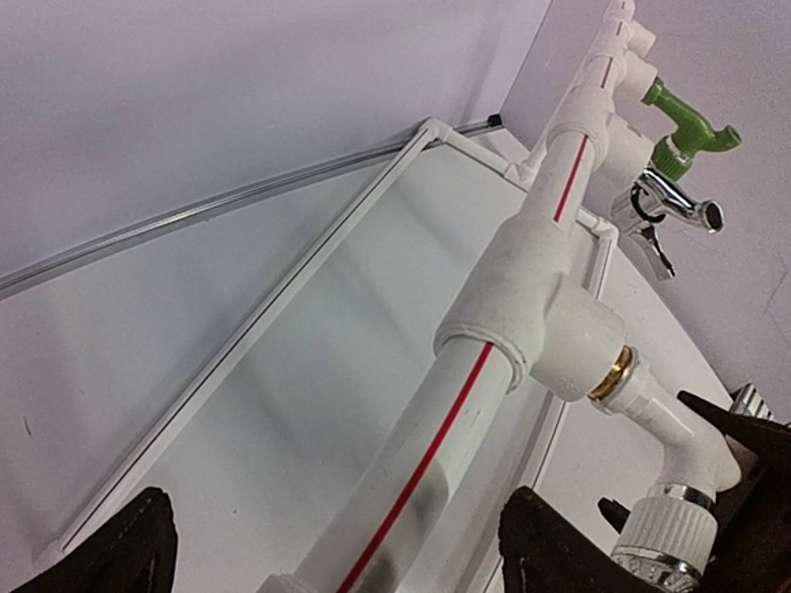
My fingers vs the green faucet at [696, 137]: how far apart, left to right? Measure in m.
right 0.304m
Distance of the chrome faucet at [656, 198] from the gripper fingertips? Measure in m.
0.262m
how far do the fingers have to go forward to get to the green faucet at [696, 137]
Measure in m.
0.271m
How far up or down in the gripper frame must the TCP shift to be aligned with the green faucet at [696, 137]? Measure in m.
up 0.062m
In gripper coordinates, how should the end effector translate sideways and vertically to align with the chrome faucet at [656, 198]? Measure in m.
right 0.193m / up 0.027m
